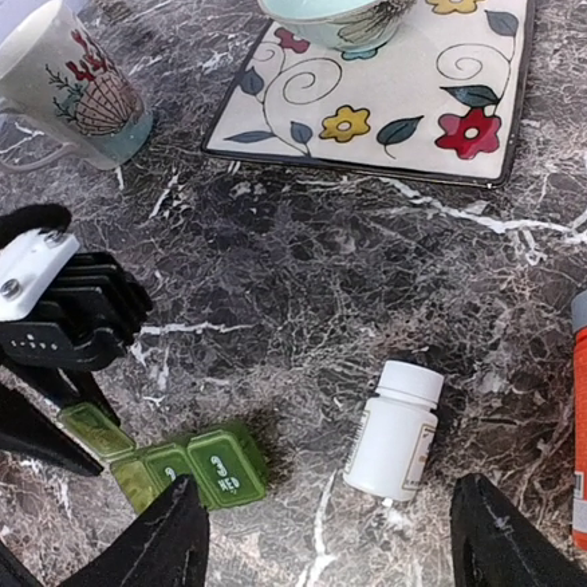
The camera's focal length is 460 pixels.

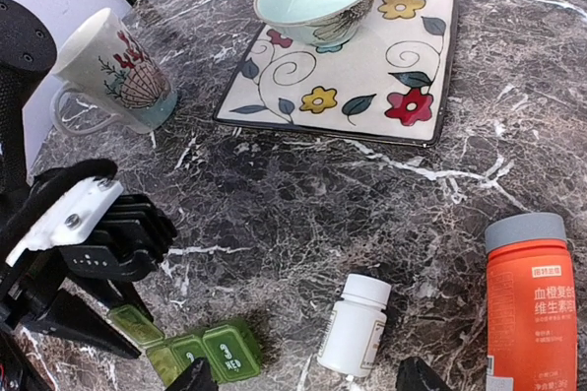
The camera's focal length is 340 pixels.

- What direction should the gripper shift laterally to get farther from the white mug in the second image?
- right
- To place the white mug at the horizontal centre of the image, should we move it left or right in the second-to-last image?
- right
